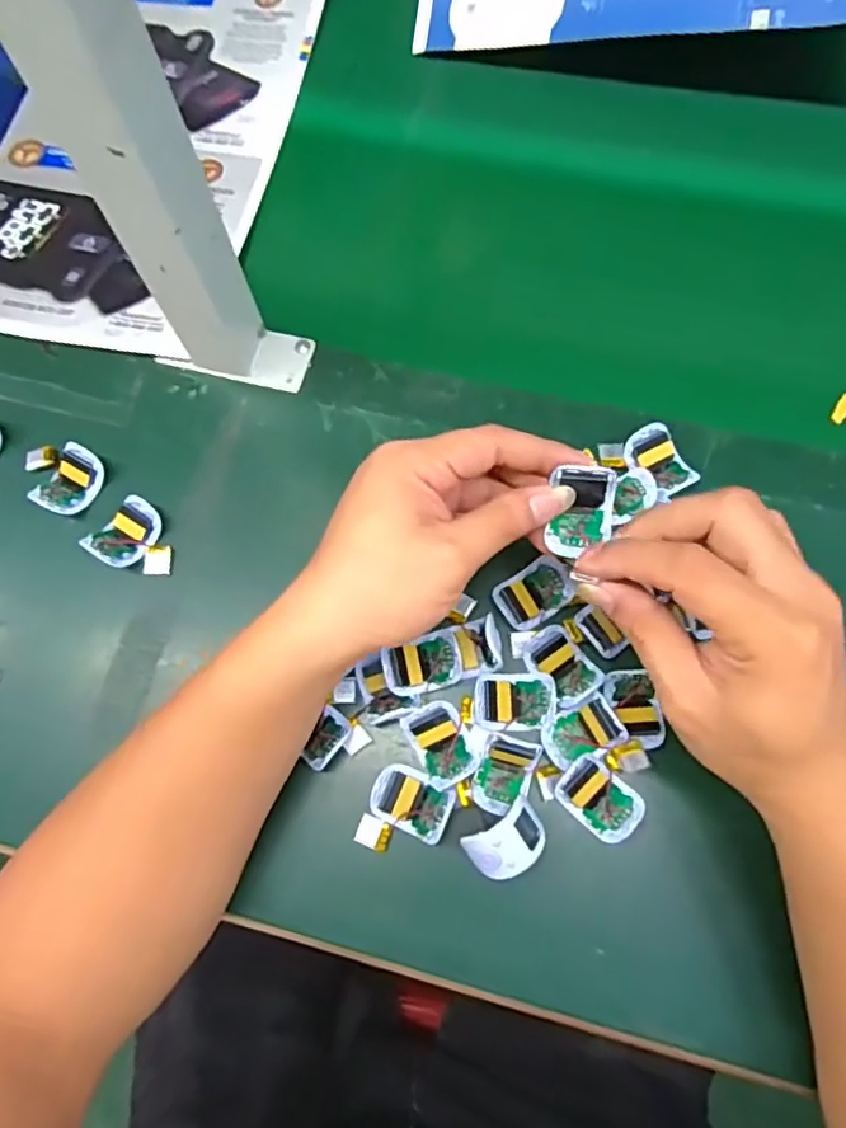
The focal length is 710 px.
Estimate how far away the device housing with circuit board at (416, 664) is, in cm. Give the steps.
Opposite edges: (384, 676), (459, 655)
Real span ≈ 4.2 cm
Span in pixels = √((459 − 384)² + (676 − 655)²) = 78 px
Distance from the camera = focal length × real span ÷ span in pixels = 710 × 4.2 ÷ 78 = 38.2 cm
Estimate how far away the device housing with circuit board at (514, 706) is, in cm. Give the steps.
Opposite edges: (473, 701), (555, 701)
Real span ≈ 4.4 cm
Span in pixels = 555 − 473 = 82 px
Distance from the camera = focal length × real span ÷ span in pixels = 710 × 4.4 ÷ 82 = 38.1 cm
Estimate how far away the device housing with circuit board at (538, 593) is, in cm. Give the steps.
Opposite edges: (503, 616), (568, 571)
Real span ≈ 4.5 cm
Span in pixels = √((568 − 503)² + (616 − 571)²) = 79 px
Distance from the camera = focal length × real span ÷ span in pixels = 710 × 4.5 ÷ 79 = 40.4 cm
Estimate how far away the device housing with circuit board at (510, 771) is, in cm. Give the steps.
Opposite edges: (516, 738), (489, 814)
Real span ≈ 4.1 cm
Span in pixels = √((516 − 489)² + (814 − 738)²) = 81 px
Distance from the camera = focal length × real span ÷ span in pixels = 710 × 4.1 ÷ 81 = 35.9 cm
